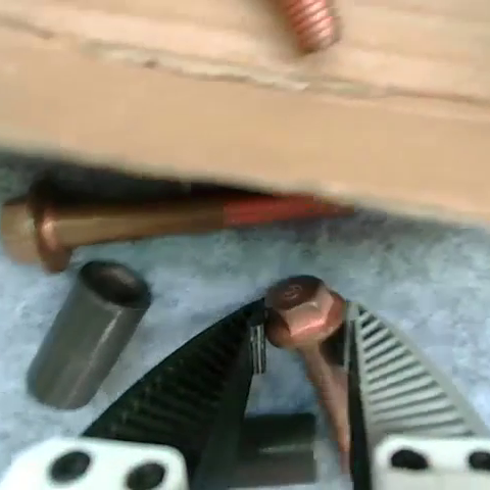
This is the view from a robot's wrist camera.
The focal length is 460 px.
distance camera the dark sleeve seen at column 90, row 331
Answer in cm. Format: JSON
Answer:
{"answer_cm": 11.3}
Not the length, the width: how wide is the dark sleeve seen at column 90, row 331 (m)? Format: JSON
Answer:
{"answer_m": 0.018}
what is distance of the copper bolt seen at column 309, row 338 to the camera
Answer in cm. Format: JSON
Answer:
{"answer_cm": 10.7}
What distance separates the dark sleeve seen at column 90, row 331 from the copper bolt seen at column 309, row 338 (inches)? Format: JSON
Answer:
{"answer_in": 2.1}
